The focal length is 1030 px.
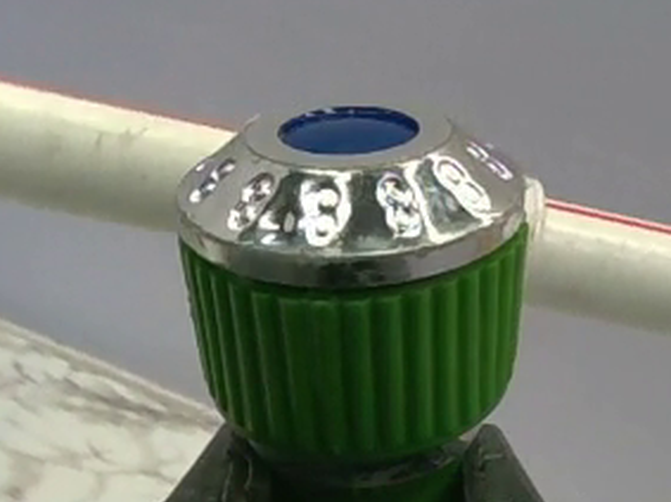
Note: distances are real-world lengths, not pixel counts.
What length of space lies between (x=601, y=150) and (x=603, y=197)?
0.030 m

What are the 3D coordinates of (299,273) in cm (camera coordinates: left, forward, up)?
(0.3, 10.0, -0.2)

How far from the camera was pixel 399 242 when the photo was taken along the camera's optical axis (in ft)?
0.328

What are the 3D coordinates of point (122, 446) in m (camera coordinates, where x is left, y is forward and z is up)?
(0.153, 0.750, -0.142)

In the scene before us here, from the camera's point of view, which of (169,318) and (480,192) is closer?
(480,192)

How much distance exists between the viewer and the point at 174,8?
72.9 cm

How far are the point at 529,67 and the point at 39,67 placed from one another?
376 millimetres

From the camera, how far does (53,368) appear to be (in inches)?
32.32

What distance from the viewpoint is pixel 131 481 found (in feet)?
2.346

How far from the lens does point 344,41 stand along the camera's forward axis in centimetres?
68.1

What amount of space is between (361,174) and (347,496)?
3.7 cm

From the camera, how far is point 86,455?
2.395 feet

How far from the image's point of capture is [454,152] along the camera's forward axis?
0.356 ft

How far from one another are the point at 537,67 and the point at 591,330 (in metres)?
0.174

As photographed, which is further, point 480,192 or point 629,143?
point 629,143

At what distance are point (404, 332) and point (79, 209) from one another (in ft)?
0.417

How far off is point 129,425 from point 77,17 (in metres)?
0.299

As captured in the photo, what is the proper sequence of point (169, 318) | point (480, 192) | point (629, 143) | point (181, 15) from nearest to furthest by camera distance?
point (480, 192)
point (629, 143)
point (181, 15)
point (169, 318)

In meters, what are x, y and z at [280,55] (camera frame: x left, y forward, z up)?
(0.035, 0.704, 0.130)

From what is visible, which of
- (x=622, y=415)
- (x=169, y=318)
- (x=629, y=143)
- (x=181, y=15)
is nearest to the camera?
(x=629, y=143)

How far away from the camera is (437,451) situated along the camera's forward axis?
114mm

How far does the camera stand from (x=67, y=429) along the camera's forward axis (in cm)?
75.6

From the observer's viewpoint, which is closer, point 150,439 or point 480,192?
point 480,192
